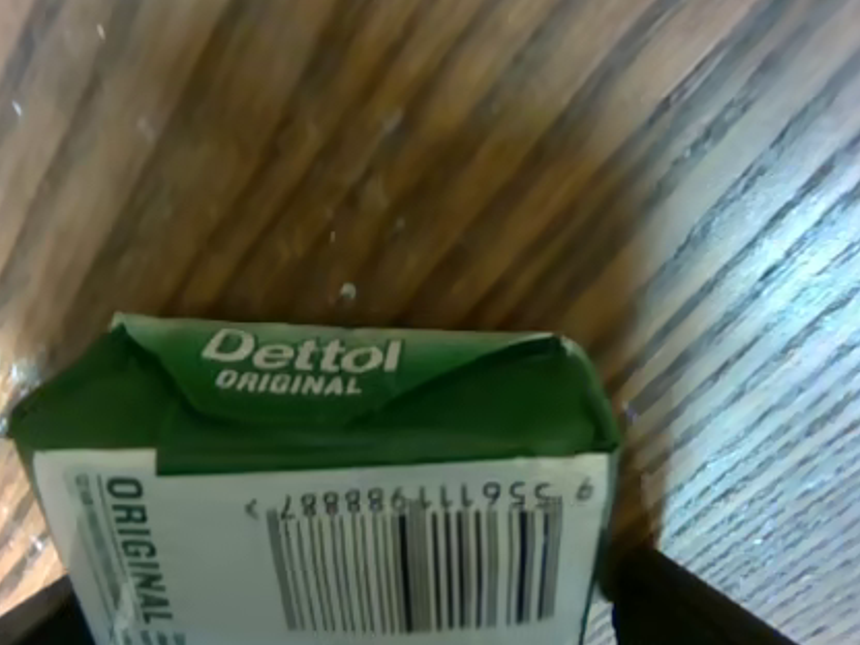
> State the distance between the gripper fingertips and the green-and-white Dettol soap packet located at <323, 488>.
43 mm
